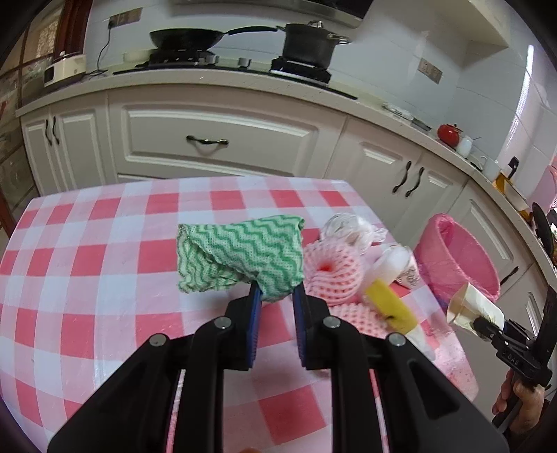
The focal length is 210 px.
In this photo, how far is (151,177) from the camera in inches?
25.03

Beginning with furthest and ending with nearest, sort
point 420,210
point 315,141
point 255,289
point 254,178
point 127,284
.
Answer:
1. point 420,210
2. point 315,141
3. point 254,178
4. point 127,284
5. point 255,289

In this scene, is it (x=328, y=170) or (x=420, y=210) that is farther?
(x=420, y=210)

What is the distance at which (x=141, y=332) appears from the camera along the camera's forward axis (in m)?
0.18

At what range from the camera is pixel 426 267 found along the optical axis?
0.34 meters

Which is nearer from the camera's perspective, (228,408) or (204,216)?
(228,408)

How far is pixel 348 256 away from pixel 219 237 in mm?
144

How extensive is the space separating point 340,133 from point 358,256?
1.479 ft

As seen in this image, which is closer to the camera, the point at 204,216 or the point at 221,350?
the point at 221,350

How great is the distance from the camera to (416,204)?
0.71 metres

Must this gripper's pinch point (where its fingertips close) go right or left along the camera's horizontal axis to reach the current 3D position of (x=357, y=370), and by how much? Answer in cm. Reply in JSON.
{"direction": "right", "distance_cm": 2.5}

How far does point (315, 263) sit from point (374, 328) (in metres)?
0.10

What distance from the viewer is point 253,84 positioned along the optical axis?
0.43m

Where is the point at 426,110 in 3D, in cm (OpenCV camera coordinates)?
(90.0, -71.8, 91.2)

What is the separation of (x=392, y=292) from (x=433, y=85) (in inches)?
53.38

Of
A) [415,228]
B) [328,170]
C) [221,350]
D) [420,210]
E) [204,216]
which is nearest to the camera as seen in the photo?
[221,350]

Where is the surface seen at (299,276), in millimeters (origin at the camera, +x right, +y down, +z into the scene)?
(12, 26, 116)

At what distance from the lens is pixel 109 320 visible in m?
0.17

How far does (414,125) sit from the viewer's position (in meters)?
0.90

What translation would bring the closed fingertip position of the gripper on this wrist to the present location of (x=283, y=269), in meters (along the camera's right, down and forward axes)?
(0.003, -0.013, -0.014)

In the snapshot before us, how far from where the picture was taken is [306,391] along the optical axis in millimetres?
176

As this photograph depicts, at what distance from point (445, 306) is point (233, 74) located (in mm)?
680

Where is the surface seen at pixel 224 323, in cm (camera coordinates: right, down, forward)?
(-2.1, 3.8, 7.9)

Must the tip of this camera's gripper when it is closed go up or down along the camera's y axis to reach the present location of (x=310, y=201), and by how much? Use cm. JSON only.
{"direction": "up", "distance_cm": 9.1}

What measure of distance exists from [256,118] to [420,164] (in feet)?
1.82

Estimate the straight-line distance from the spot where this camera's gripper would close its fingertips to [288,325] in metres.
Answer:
0.13

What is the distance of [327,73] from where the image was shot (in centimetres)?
58.7
